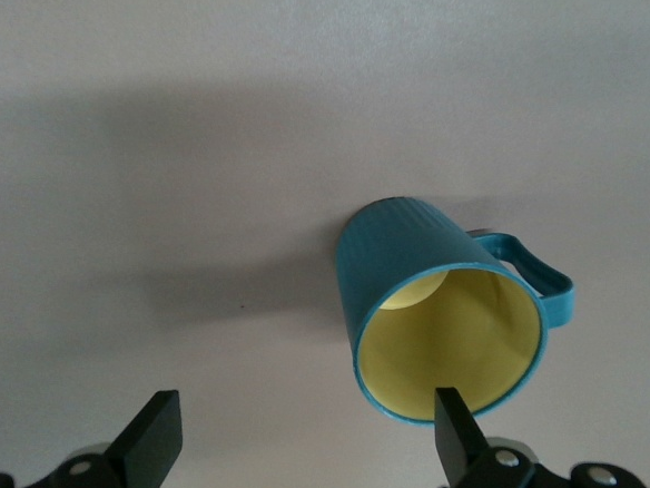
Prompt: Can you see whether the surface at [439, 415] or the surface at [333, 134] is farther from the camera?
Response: the surface at [333, 134]

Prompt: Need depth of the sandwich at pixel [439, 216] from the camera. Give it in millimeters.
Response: I can't see the sandwich here.

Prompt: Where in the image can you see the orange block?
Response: No orange block in view, so I can't say.

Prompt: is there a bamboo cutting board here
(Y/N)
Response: N

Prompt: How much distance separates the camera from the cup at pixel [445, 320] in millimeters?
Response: I'd say 242 mm.

